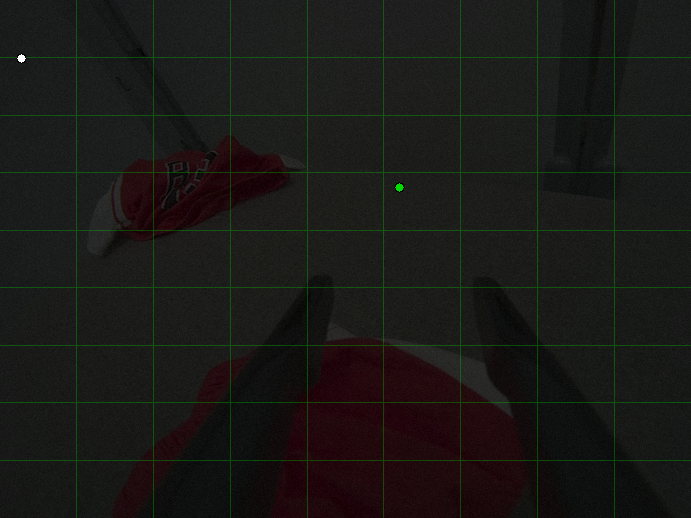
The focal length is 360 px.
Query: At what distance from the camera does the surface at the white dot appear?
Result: Roughly 73.9 cm
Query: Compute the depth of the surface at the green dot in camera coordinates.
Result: Roughly 37.9 cm
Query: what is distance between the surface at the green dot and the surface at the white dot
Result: Roughly 85.3 cm
